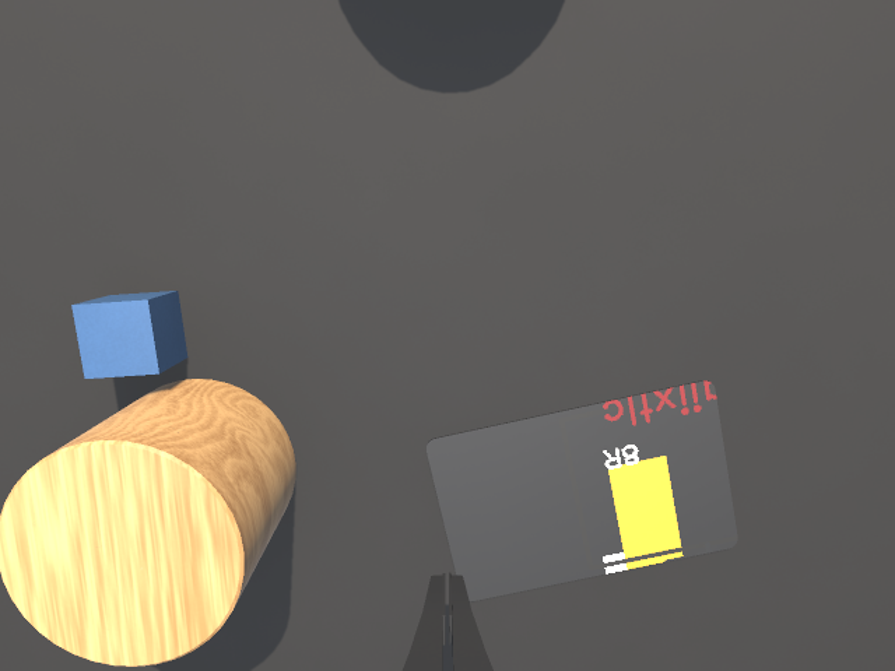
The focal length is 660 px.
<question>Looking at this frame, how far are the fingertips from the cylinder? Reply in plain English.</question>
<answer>The distance separating the cylinder from the fingertips is 7.0 cm.</answer>
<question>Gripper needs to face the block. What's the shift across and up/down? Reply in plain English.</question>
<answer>Centering the claw on the block means moving it 8.1 cm left and 5.9 cm up.</answer>
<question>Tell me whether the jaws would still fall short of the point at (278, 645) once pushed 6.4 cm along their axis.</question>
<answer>nope</answer>
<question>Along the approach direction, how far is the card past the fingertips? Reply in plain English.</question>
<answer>Along the gripper's pointing direction, the card lies ahead of the fingertips by 3.8 cm.</answer>
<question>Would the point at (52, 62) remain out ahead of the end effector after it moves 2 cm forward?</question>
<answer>yep</answer>
